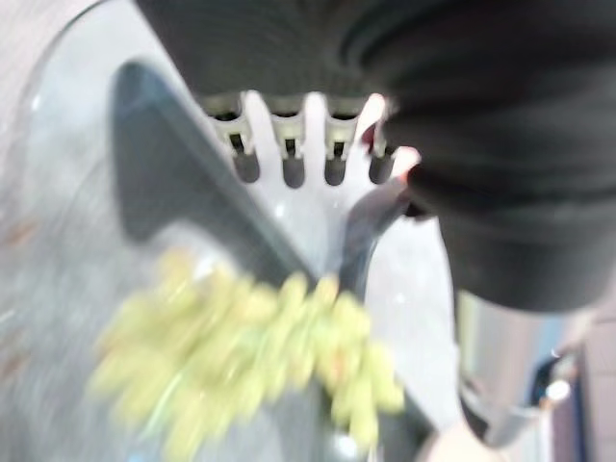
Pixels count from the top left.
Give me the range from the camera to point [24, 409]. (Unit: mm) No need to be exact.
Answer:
189 millimeters or so.
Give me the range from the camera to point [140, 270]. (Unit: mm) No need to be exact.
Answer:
256 millimeters or so.
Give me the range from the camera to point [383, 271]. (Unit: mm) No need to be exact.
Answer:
403 millimeters or so.
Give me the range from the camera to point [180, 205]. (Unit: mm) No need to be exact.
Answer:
295 millimeters or so.
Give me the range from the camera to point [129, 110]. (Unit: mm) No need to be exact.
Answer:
304 millimeters or so.
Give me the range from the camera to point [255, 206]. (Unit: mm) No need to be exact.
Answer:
335 millimeters or so.
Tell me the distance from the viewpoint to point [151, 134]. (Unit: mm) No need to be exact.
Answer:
It's about 307 millimeters away.
